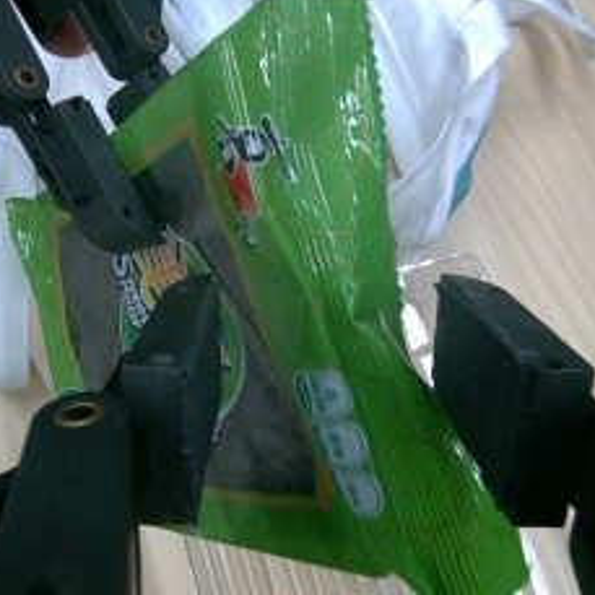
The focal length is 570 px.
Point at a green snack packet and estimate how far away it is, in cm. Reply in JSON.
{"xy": [344, 487], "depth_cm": 10.7}
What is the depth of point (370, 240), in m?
0.104
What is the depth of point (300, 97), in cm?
10.4
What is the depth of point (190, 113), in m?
0.117
